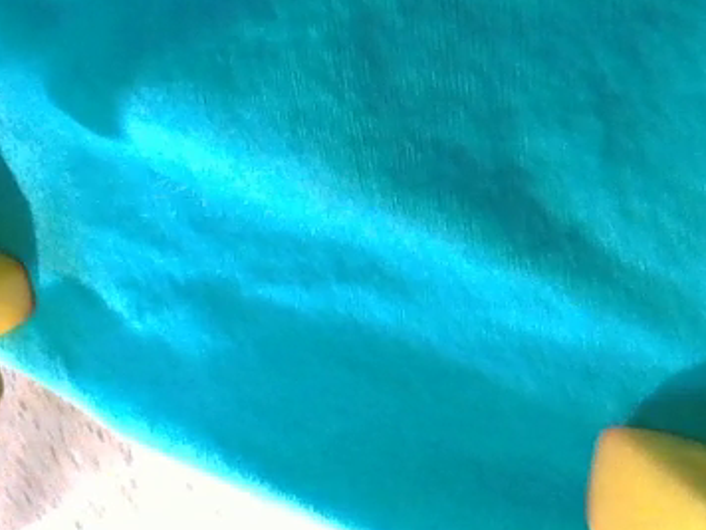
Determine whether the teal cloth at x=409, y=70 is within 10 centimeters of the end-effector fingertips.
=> Yes
